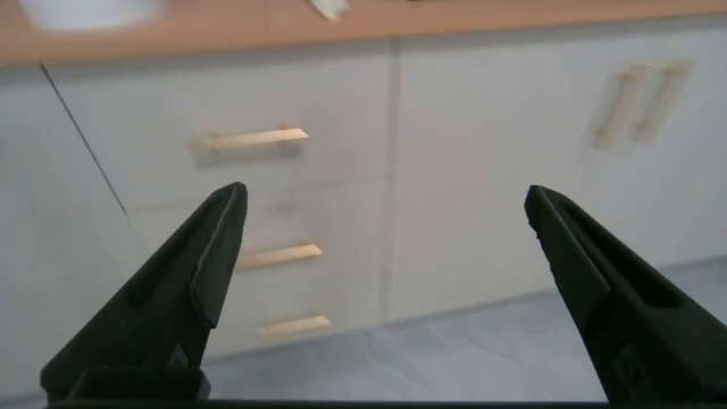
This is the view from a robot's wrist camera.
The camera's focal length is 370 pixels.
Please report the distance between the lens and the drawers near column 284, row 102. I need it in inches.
20.0 in
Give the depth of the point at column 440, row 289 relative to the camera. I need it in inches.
37.2 in
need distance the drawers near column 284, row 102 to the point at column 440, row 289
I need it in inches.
25.2 in
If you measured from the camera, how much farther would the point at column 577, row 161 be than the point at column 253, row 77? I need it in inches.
10.4 in
